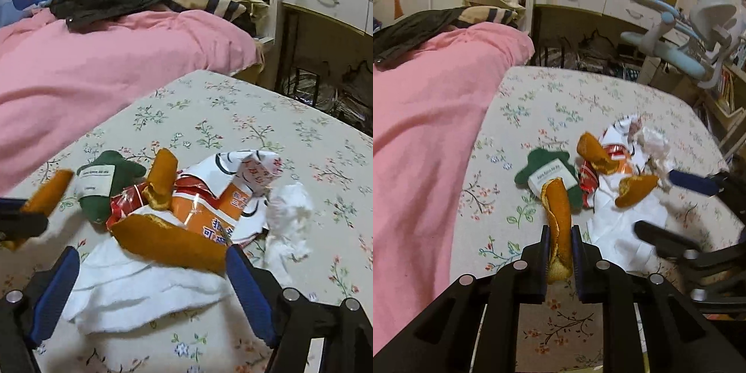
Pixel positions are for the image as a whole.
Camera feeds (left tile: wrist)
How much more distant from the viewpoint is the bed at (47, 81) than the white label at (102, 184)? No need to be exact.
~3 inches
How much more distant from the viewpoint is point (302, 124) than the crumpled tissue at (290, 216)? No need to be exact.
~6 inches
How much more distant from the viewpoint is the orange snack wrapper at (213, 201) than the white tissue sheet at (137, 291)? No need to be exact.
~2 inches
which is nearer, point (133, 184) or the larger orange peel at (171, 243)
the larger orange peel at (171, 243)
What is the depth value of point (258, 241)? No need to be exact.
~7 inches
